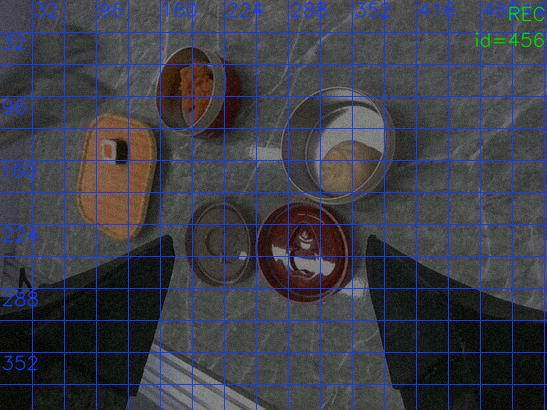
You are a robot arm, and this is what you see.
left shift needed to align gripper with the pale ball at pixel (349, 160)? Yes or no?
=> no
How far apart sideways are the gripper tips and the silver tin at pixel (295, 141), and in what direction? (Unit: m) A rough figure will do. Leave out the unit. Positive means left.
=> -0.02
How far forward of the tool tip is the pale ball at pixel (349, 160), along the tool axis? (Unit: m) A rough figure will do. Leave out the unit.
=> 0.15
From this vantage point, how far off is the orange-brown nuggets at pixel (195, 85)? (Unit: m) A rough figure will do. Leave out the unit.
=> 0.44
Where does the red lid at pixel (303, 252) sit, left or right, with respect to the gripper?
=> right
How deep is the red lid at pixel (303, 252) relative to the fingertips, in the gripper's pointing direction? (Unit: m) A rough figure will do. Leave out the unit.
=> 0.13
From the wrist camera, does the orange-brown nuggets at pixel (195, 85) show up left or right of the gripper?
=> left
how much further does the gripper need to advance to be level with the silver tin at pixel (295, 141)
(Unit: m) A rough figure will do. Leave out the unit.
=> 0.21
